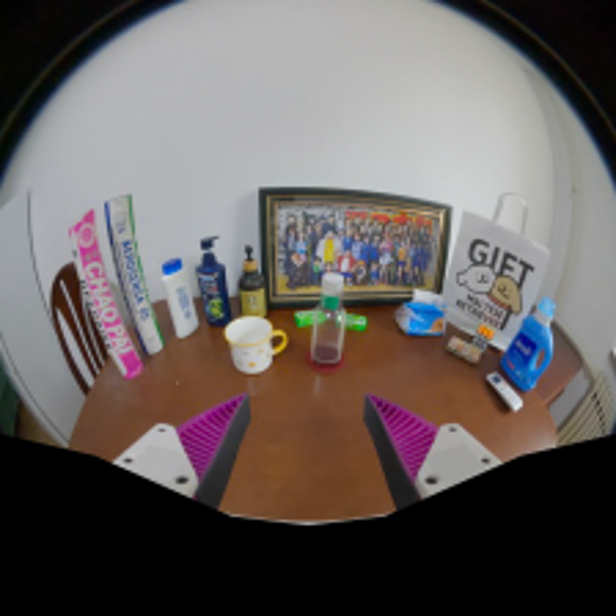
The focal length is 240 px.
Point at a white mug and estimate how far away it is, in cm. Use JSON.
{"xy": [246, 350], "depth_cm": 44.8}
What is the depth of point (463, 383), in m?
0.457
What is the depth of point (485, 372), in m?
0.480
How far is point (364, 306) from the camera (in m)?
0.732
